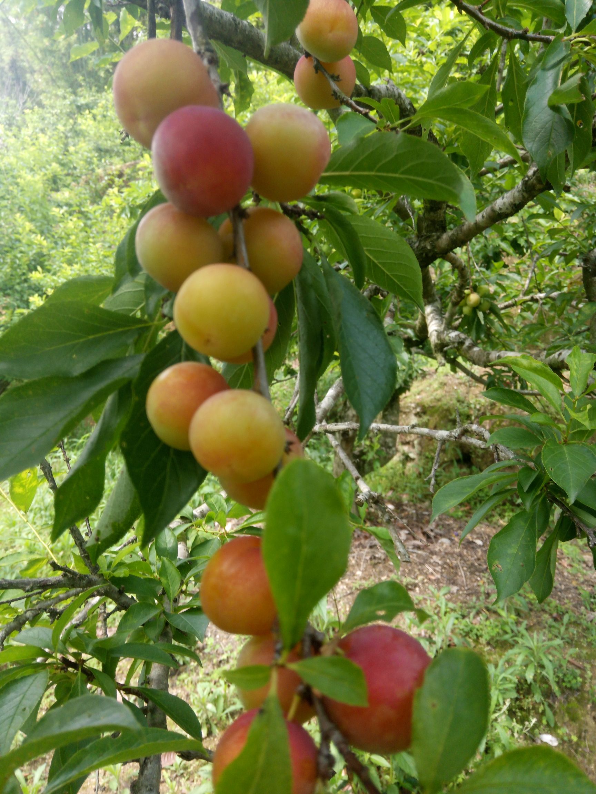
Estimate the camera's range to the green leaf at (157, 456).
Approximately 23.1 cm

Report the depth value at pixel (337, 527).
Approximately 16.9 cm

How far back from the lens is pixel (353, 153)?
Approximately 28.9 cm

Find the depth of pixel (154, 54).
Approximately 22.3 cm

Could you tell me how far apart pixel (337, 527) and the green leaf at (157, 456) really are?
Approximately 9.3 cm

Can you tell how far pixel (295, 156) is from the camera?
Approximately 22.8 cm

In the actual world, pixel (353, 153) is how far from pixel (295, 156)?
Approximately 7.3 cm

